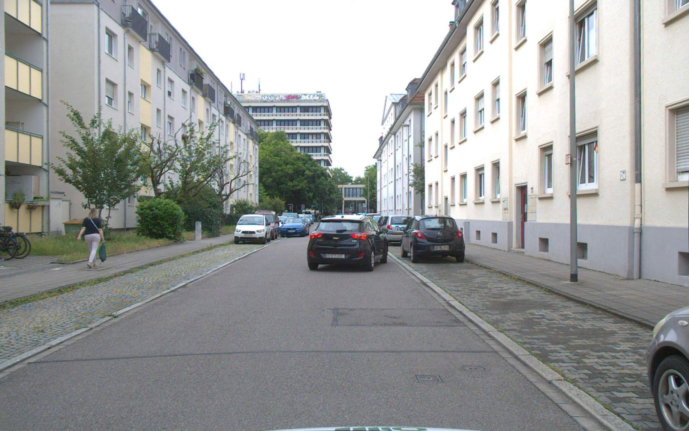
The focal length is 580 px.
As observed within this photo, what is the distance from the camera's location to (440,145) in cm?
3654

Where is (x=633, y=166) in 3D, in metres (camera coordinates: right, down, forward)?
(6.07, -0.92, 12.41)

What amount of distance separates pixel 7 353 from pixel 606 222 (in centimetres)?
1219

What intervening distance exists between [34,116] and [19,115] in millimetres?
617

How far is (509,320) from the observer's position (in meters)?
8.42

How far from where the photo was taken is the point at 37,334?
309 inches

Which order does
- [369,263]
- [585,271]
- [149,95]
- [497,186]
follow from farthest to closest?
[149,95] → [497,186] → [369,263] → [585,271]

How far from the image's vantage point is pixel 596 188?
13908mm

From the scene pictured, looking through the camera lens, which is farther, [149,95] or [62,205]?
[149,95]

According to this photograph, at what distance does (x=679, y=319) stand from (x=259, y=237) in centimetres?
2745

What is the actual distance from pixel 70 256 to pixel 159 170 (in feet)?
62.4

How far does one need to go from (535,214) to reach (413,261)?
4.10 meters

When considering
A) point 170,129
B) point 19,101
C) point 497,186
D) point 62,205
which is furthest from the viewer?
point 170,129

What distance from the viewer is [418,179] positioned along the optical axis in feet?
154

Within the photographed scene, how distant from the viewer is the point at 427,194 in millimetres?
41818

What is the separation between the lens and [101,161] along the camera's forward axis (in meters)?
23.5

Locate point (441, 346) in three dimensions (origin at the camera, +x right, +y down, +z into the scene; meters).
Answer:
(1.05, 1.48, 6.70)

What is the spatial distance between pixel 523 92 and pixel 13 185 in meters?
21.2

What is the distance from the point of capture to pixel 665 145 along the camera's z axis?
11462 millimetres

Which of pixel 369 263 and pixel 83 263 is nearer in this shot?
pixel 369 263

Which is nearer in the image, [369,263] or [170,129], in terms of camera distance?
[369,263]

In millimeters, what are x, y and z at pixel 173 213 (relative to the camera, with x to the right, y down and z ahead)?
(-8400, 77, 27492)

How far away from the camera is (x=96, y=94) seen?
102 feet
